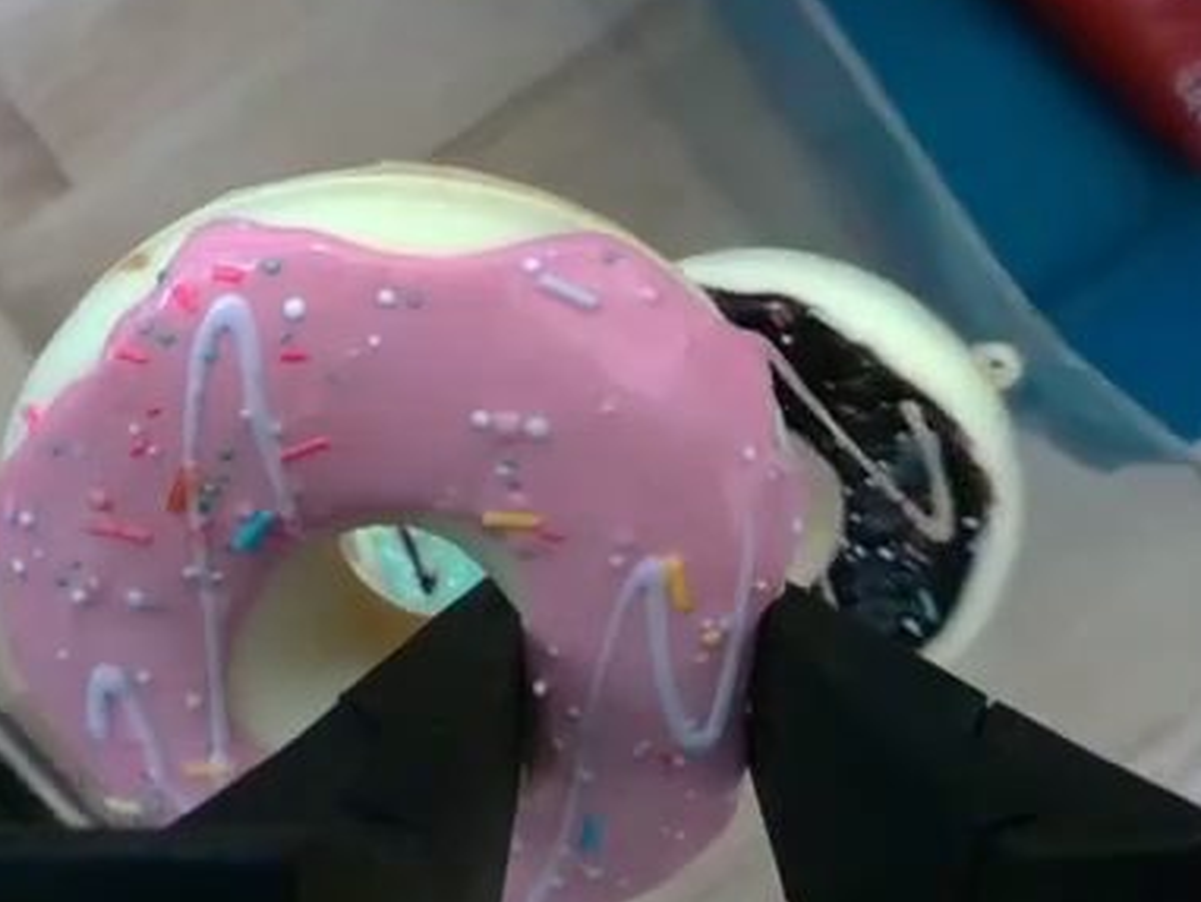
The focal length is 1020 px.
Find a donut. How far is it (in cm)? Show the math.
Location: (395, 348)
Edges: (10, 419), (755, 624)
Span in the image = √((755 − 10)² + (624 − 419)²) = 773 px
Real span ≈ 6.6 cm
Distance = focal length × real span ÷ span in the image = 1020 × 6.6 ÷ 773 = 8.7 cm
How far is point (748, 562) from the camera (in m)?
0.088
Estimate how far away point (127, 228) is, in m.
0.230
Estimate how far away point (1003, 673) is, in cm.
24.8
